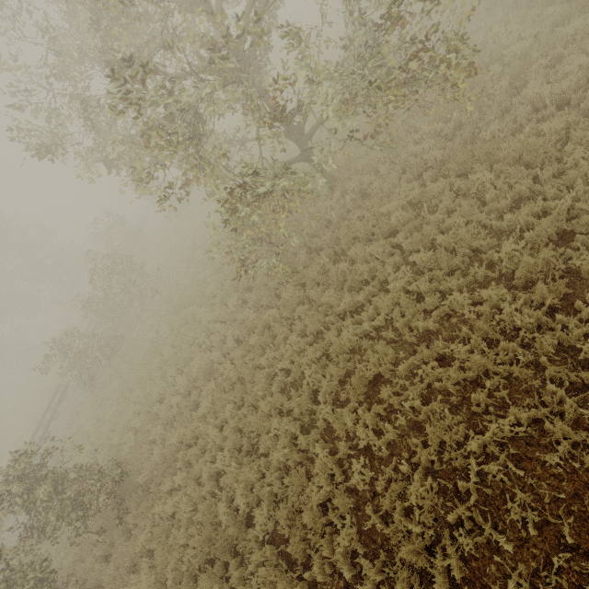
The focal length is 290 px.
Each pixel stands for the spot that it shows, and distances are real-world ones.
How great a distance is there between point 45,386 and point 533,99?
99.5ft

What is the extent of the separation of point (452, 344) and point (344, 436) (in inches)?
116

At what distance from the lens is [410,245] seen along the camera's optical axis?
7.41m

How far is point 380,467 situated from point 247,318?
6.41 metres

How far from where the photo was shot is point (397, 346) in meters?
6.76

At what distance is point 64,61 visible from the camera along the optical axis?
8.44m

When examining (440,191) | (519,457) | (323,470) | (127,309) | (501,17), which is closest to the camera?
(519,457)

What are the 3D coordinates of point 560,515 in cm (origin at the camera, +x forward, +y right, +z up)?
(400, 361, -301)

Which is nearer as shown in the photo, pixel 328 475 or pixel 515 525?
pixel 515 525

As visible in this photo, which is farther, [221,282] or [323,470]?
[221,282]

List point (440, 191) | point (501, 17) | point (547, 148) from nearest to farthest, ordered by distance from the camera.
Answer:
1. point (547, 148)
2. point (440, 191)
3. point (501, 17)

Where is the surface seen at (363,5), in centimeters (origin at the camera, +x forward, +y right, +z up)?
(2289, 540, 2250)

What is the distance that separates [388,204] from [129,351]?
47.5 feet

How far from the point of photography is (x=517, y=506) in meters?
4.10

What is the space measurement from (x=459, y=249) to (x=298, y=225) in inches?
160

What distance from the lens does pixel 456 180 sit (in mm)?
8031

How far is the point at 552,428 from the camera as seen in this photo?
4.31 m

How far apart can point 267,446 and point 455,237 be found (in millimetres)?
6699

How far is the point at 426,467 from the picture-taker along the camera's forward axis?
5211 millimetres

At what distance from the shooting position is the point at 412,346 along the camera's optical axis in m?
6.53

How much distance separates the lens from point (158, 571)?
6.90 metres
